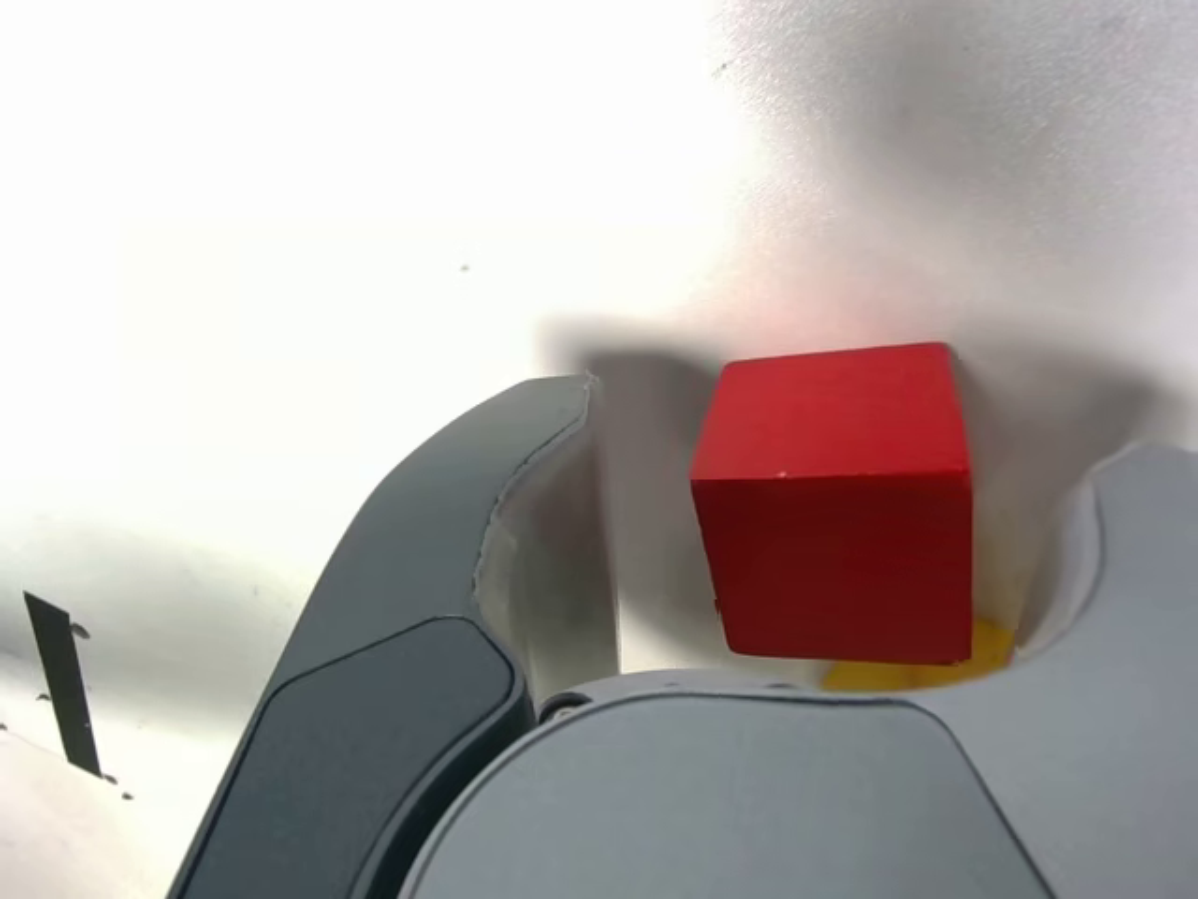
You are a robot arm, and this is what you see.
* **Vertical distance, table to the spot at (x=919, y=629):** 41 millimetres
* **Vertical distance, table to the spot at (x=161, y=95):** 0 millimetres
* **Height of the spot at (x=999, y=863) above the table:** 101 millimetres
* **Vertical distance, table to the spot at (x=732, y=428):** 26 millimetres
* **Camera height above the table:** 131 millimetres
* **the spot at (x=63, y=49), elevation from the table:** 0 millimetres
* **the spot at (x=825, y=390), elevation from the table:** 15 millimetres
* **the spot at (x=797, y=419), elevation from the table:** 24 millimetres
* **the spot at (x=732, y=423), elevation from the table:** 24 millimetres
